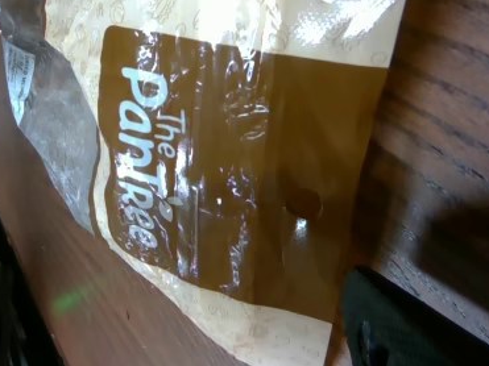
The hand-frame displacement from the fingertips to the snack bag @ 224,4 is 0.8 cm to the right, 5.7 cm up and 2.7 cm forward.
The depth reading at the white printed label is 19.3 cm.
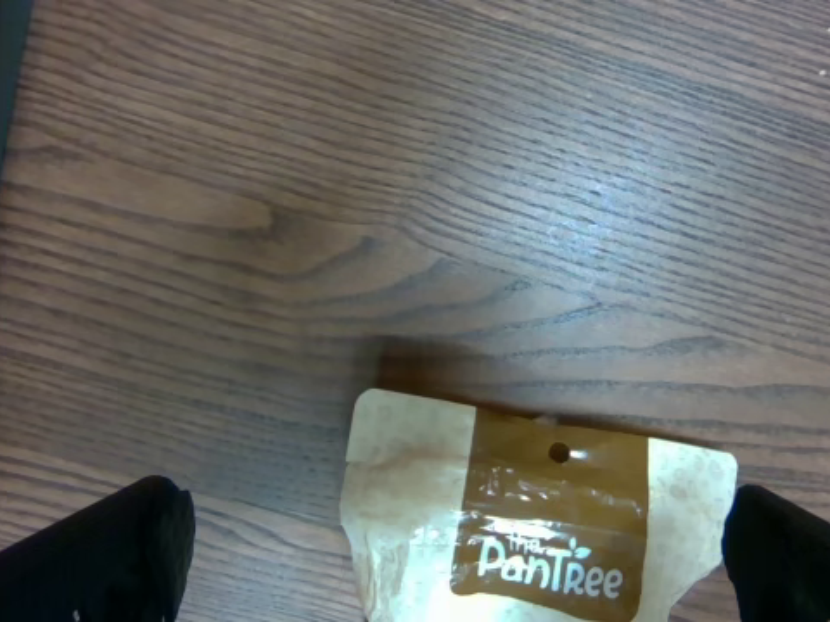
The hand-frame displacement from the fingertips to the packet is 2.4 cm to the right, 7.9 cm down and 7.3 cm forward.
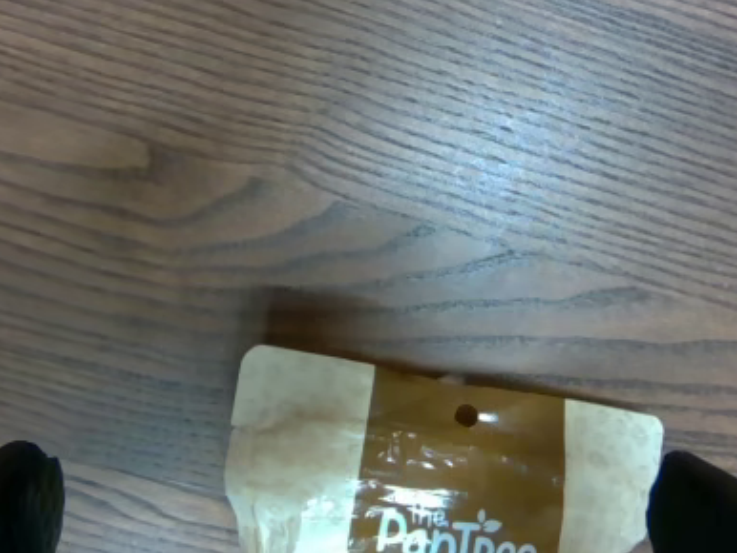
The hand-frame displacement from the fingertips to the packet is 2.4 cm to the right, 7.9 cm down and 7.3 cm forward.
